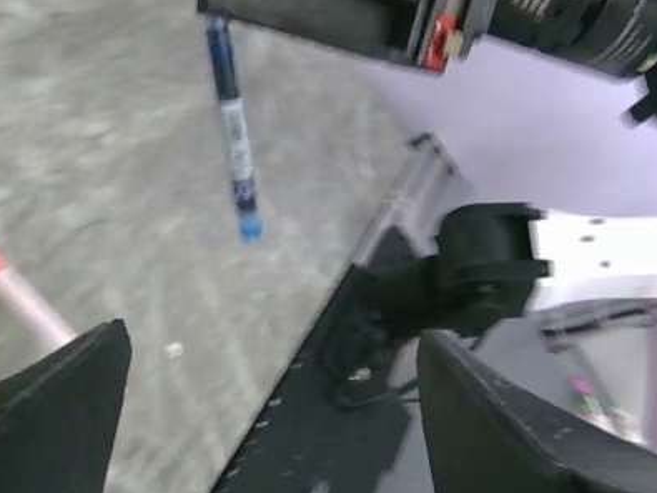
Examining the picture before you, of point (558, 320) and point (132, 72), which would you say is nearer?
point (132, 72)

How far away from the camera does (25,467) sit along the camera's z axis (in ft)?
0.299

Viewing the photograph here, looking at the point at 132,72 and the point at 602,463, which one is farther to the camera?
the point at 132,72

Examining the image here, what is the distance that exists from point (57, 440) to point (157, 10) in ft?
1.493

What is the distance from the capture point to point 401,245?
0.640 meters

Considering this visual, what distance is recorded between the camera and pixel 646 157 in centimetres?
71.8

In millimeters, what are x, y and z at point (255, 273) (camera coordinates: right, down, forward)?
(-54, 20, 477)

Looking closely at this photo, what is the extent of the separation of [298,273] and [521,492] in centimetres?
43.7

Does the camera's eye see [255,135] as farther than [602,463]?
Yes

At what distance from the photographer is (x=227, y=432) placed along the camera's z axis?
405 mm

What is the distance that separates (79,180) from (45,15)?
115 millimetres

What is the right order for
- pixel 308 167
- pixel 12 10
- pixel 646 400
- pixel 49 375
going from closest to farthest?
pixel 49 375 → pixel 12 10 → pixel 308 167 → pixel 646 400

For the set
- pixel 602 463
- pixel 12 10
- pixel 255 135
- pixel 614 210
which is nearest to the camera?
pixel 602 463

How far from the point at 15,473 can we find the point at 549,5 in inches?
10.04

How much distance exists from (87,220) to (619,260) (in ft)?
1.160

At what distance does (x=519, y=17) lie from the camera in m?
0.267

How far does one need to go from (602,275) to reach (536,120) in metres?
0.327

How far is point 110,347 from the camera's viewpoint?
0.132m

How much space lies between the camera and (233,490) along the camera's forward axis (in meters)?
0.390

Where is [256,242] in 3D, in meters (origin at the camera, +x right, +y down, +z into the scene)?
(-0.054, -0.003, 0.490)

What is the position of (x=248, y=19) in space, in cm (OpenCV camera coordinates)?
(-2.9, -8.3, 23.8)

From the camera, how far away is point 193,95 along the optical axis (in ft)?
1.620

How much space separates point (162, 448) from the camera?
1.202 ft
